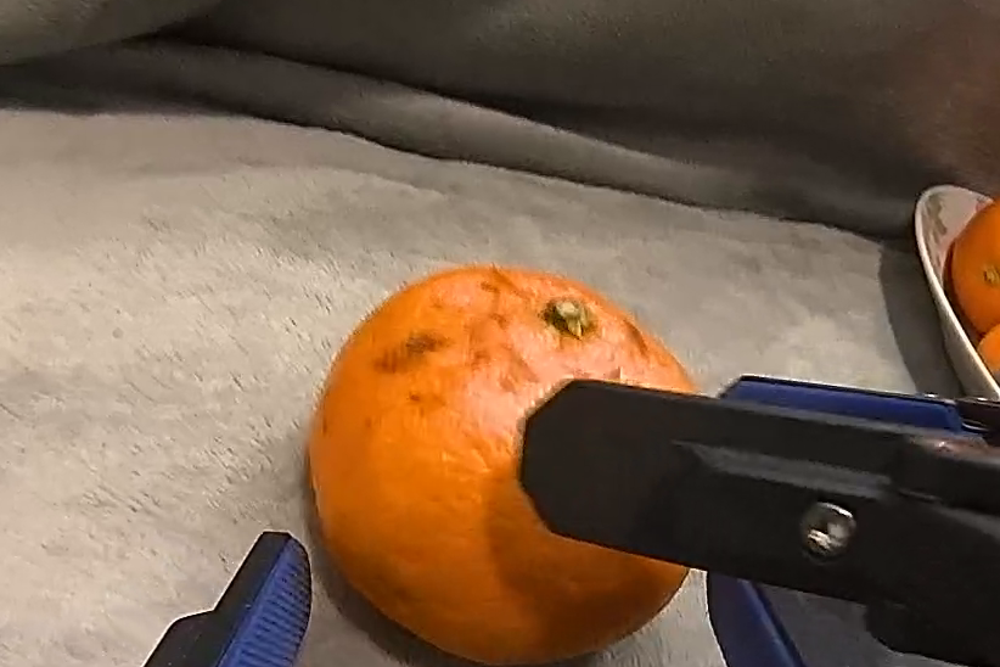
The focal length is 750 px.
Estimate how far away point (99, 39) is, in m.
0.17
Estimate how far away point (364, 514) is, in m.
0.11
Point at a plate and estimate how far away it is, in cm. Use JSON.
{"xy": [948, 208], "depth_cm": 28.0}
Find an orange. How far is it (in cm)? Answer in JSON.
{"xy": [427, 516], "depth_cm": 10.3}
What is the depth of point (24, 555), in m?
0.11
